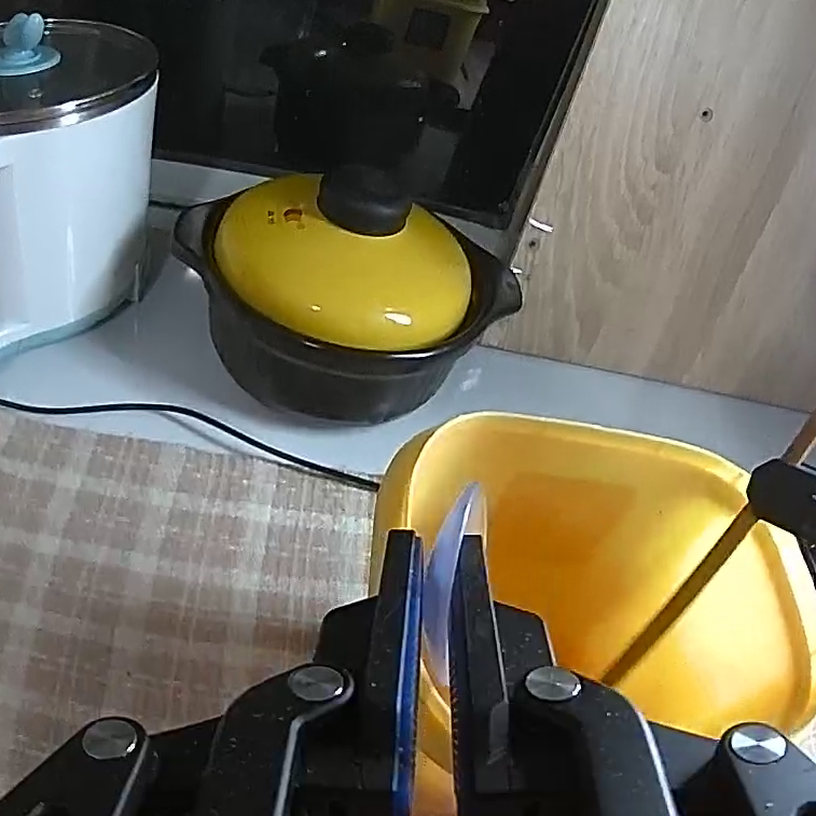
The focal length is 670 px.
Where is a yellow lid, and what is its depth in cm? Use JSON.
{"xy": [334, 285], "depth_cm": 31.6}
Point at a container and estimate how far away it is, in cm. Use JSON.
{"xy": [598, 519], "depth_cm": 23.7}
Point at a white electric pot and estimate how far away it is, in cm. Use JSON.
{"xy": [17, 134], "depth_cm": 24.7}
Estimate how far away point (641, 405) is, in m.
0.48
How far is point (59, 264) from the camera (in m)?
0.31
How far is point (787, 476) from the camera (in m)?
0.17
